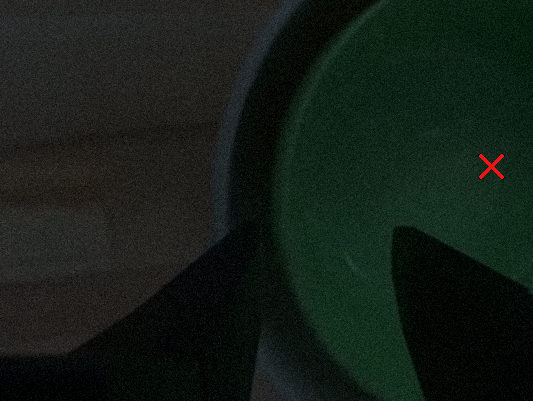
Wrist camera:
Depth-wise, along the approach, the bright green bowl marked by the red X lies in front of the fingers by 7.4 centimeters.
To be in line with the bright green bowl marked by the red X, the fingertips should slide 6.2 centimeters to the right.
